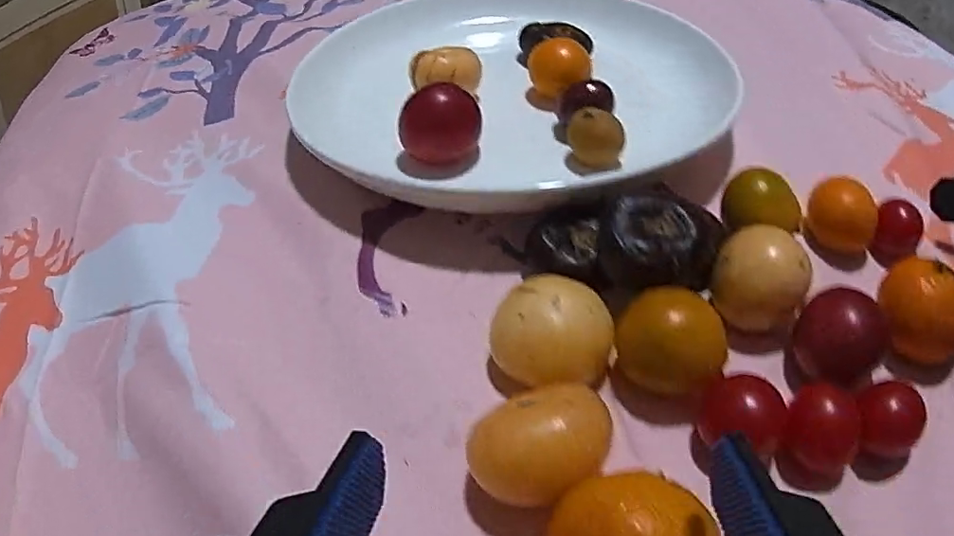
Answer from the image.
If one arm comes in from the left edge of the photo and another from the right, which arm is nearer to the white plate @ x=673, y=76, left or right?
Right.

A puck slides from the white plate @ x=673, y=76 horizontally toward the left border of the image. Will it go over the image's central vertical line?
Yes.

